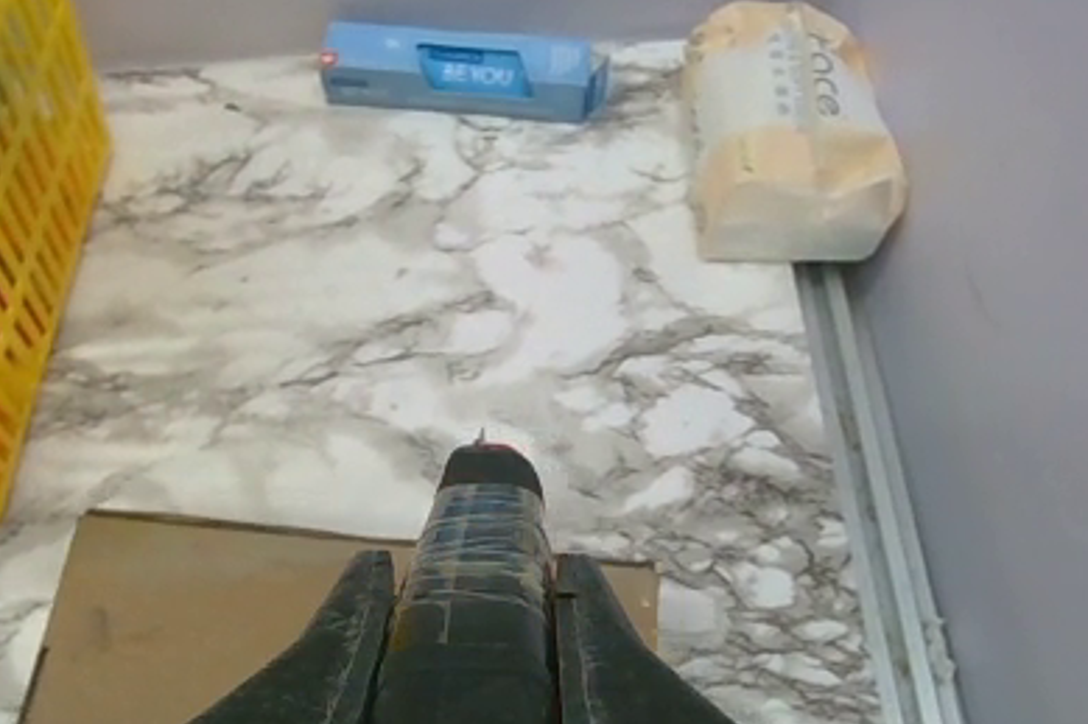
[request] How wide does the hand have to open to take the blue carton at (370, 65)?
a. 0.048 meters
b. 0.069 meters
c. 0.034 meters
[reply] a
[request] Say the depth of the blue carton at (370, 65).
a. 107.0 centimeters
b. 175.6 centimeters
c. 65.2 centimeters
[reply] c
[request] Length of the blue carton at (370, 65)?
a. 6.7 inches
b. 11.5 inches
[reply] a
